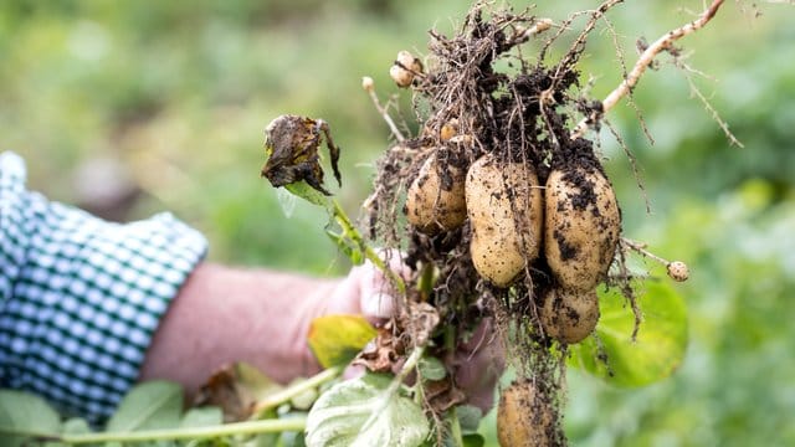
What's the range from the camera to point 209,294, in centimetres? Reply in plain English.

Around 142.4cm.

The green leaf seen at 647,344 and the tuber cluster seen at 529,226: which one is nearer to the camera? Reply in plain English.

the tuber cluster

If I'm looking through this camera, how far away is the potato seen at 501,219, in centimetres? Reply in plain English.

Depth: 96.4cm.

From the camera, how far is point 547,148, in centimetres? Reply in plain English.

Roughly 100.5cm from the viewpoint.

Quick one: depth of the plant stem seen at 365,246, in centimetres? Reply in plain English.

It's 107.6cm away.

distance camera point 83,356
I need it in centimetres. Reply in plain English.

It's 136.8cm away.

Estimate depth: point 487,9. I need it in centimetres. Reply in plain English.

The depth is 103.7cm.

